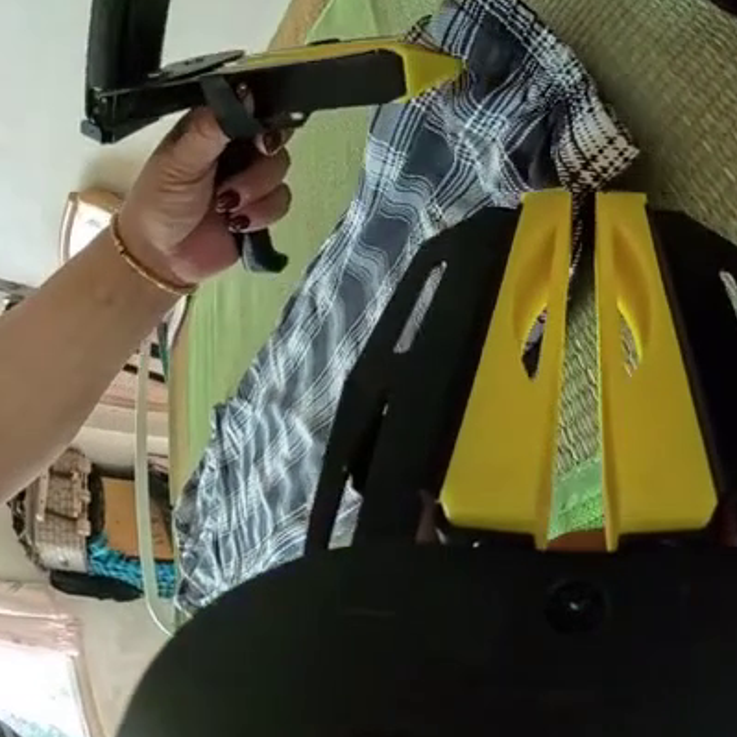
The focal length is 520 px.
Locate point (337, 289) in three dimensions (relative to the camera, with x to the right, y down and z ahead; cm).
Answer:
(-2.5, -5.9, 40.9)

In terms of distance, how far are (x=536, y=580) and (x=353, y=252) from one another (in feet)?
1.113

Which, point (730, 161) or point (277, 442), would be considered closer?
point (730, 161)

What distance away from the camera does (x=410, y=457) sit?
0.075m

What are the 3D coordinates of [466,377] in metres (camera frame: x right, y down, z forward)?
(0.015, 0.002, 0.080)

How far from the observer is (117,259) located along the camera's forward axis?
32.1 cm

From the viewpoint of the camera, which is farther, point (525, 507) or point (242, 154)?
point (242, 154)

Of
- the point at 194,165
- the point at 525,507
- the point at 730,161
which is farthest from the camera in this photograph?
the point at 194,165

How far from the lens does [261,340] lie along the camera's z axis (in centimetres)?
63.3

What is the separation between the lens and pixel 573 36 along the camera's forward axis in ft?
0.684

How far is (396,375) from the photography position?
84 mm

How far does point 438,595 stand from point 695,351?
0.051 m

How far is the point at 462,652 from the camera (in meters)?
0.052

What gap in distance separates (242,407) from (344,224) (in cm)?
34.2

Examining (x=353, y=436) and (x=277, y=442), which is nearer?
(x=353, y=436)

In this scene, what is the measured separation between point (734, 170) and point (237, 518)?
0.686 meters

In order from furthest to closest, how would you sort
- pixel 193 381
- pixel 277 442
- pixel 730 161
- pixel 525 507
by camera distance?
1. pixel 193 381
2. pixel 277 442
3. pixel 730 161
4. pixel 525 507

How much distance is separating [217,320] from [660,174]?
82.8 centimetres

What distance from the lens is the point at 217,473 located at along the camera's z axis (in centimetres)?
79.7

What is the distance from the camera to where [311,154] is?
554mm

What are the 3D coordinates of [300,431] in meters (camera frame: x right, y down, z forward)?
(-0.060, 0.054, 0.473)

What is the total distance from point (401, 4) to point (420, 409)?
0.472 metres

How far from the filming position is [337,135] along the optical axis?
0.489 meters
